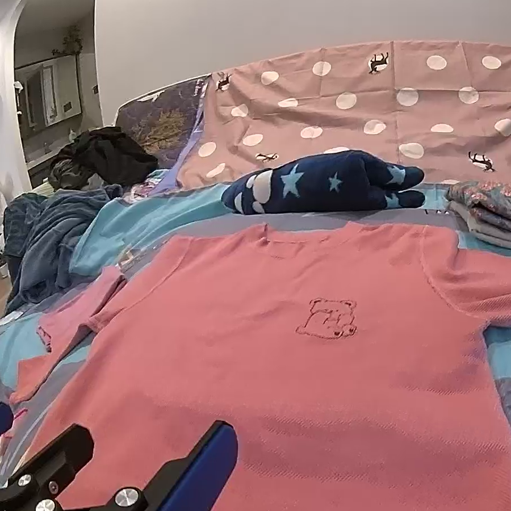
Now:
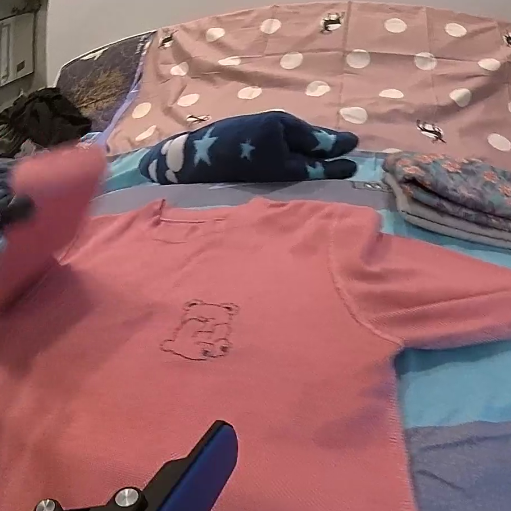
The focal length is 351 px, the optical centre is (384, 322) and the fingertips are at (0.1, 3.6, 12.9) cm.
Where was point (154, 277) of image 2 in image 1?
[274, 283]
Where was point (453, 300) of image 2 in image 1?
out of view
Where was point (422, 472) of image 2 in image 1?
[510, 407]
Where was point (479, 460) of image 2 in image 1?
out of view
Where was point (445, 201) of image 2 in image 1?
[506, 220]
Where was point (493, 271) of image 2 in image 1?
out of view
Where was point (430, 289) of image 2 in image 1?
[502, 286]
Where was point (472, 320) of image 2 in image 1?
out of view
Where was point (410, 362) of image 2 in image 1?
[493, 336]
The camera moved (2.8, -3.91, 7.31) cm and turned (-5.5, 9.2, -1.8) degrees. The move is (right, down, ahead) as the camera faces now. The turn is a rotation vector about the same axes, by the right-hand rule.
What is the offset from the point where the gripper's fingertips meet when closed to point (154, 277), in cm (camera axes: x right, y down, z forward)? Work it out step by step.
In image 1: (274, 283)
Lens distortion: too large to triangulate
Depth: about 24.2 cm
Right of the camera: about -19.1 cm
Down from the camera: about -3.8 cm
From the fingertips = (right, down, depth) - fingertips = (-19.1, -3.8, 24.2) - (0.1, 3.6, 12.9) = (-19.2, -7.4, 11.3) cm
Between the fingers? no
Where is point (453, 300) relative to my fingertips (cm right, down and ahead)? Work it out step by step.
In image 1: out of view, so can't triangulate
Depth: about 25.1 cm
Right of the camera = (x - centre x) * depth / focal length = (453 - 384) * 25.1 / 351 = 4.9 cm
Down from the camera = (y - centre y) * depth / focal length = (300 - 322) * 25.1 / 351 = -1.6 cm
From the fingertips = (right, down, depth) - fingertips = (4.9, -1.6, 25.1) - (0.1, 3.6, 12.9) = (4.8, -5.2, 12.2) cm
Between the fingers? no
